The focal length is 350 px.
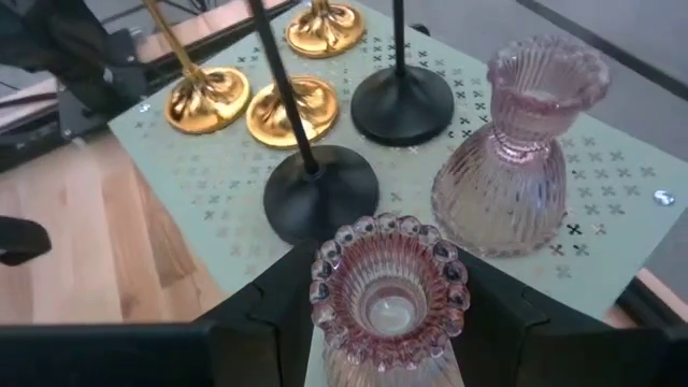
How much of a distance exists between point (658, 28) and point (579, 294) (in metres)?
2.092

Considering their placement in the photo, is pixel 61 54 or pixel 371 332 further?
pixel 61 54

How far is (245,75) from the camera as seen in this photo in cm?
27.6

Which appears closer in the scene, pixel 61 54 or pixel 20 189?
pixel 61 54

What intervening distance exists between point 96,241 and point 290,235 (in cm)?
33.0

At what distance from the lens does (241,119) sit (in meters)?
0.251

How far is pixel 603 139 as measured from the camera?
19.9 centimetres

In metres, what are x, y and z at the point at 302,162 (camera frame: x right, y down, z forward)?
(-0.025, -0.018, 0.199)

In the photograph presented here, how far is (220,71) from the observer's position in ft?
0.882

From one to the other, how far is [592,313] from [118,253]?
0.428 metres

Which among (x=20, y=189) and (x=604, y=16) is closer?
(x=20, y=189)

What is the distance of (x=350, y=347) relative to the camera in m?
0.076

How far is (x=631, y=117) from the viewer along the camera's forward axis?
1364mm

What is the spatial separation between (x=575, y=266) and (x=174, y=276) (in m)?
0.350

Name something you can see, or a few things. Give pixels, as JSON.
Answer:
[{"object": "pink glass holder", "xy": [387, 292]}]

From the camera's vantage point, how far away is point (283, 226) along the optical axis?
0.192m

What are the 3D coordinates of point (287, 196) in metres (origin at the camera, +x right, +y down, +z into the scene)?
(-0.032, 0.000, 0.195)

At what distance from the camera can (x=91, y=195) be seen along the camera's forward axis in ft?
1.426
